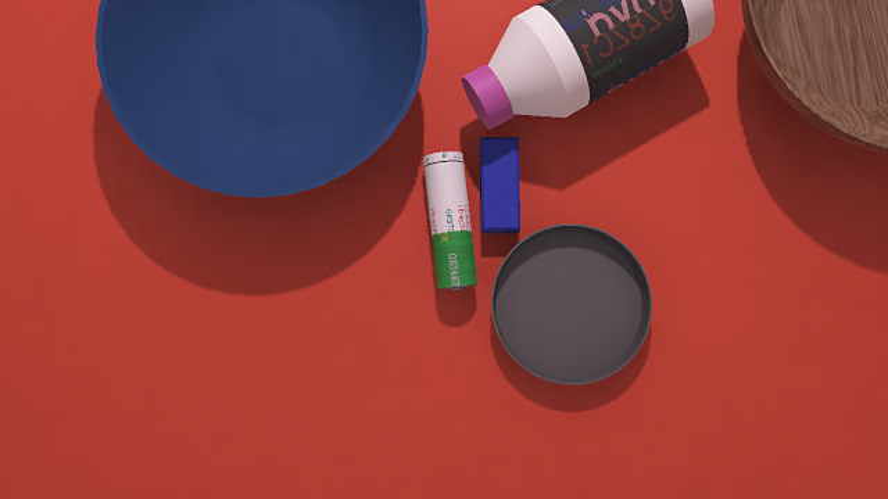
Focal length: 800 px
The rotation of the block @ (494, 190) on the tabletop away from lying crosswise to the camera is 89 degrees.
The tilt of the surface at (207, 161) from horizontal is 54 degrees.
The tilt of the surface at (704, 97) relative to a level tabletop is 0 degrees.
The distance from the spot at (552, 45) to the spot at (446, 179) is 8.5 cm.
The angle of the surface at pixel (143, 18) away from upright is 36 degrees.
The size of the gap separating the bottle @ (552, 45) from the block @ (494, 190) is 0.6 cm.
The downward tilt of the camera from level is 84 degrees.
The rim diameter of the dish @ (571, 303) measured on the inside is 8.1 cm.
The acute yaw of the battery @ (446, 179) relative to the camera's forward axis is 5 degrees.
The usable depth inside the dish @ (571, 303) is 1.1 cm.
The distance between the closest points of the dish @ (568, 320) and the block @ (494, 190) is 0.4 cm.
